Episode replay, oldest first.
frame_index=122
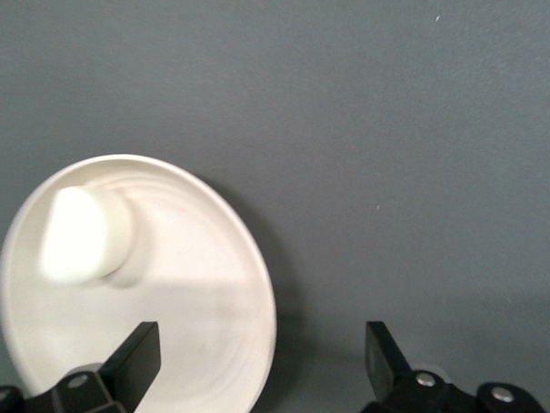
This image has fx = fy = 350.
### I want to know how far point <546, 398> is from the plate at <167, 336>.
Roughly 236 mm in a straight line.

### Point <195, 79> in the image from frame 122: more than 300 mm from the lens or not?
Nope

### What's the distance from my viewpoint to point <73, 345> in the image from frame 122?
Its depth is about 257 mm.

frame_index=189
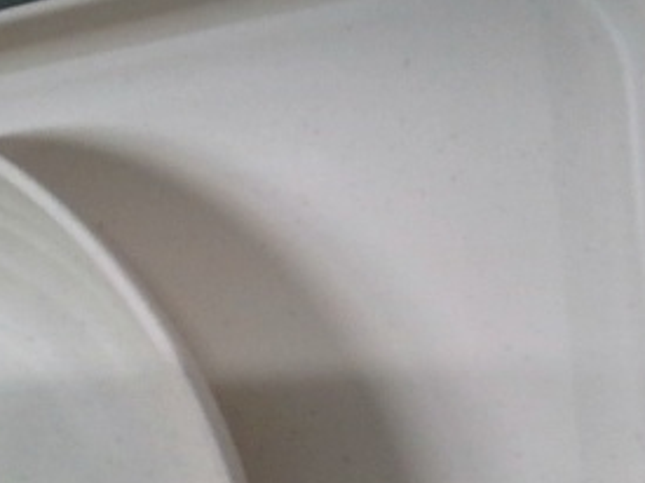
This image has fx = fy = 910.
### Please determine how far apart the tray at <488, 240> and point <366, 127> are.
Roughly 32 mm.

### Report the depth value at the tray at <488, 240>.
Somewhere near 168 mm.

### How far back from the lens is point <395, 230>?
About 173 mm from the camera.

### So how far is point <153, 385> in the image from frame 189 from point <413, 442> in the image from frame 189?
approx 52 mm

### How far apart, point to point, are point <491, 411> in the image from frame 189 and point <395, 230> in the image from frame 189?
The distance is about 38 mm.

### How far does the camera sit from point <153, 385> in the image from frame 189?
I'd say 177 mm.

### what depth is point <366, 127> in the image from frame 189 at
Depth: 176 mm.

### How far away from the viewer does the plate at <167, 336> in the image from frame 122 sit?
It's roughly 246 mm from the lens.

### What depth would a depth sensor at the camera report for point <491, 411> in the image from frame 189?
Depth: 166 mm.

